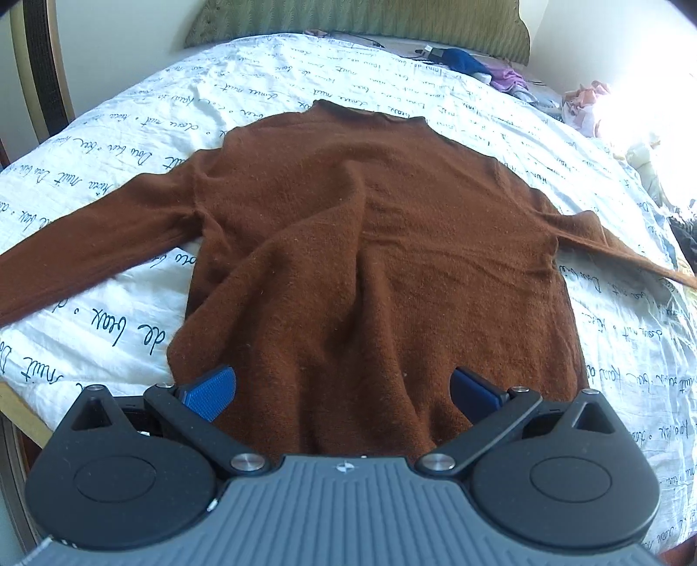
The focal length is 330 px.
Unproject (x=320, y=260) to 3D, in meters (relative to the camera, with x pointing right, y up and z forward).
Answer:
(-0.016, 0.020, 0.214)

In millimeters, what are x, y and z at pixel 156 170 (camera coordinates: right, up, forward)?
(-207, 133, 297)

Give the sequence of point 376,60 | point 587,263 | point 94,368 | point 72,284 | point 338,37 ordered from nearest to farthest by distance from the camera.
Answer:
point 94,368 < point 72,284 < point 587,263 < point 376,60 < point 338,37

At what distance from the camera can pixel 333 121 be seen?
15.29 inches

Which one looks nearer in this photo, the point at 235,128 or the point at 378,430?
the point at 378,430

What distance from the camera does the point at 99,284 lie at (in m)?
0.206

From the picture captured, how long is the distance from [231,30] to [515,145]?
942 millimetres

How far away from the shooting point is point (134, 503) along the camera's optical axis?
0.132 feet

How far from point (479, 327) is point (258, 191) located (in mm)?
227

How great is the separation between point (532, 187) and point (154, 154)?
0.504 m

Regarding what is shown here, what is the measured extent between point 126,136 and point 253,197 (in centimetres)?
23.4

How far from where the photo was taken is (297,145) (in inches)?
13.39

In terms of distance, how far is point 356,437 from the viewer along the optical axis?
172 millimetres

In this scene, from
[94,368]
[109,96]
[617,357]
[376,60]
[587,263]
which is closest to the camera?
[94,368]

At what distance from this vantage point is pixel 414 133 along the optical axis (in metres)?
0.415

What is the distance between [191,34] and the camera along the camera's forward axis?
0.702 m

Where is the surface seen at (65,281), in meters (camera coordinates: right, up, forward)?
(-0.230, 0.007, 0.195)

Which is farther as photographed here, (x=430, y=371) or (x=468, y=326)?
(x=468, y=326)

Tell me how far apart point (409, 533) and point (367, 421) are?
139 millimetres

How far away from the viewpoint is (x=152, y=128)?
1.077 ft

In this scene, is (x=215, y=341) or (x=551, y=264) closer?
(x=215, y=341)

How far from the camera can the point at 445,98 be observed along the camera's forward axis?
0.527 meters

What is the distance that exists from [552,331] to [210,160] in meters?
0.379
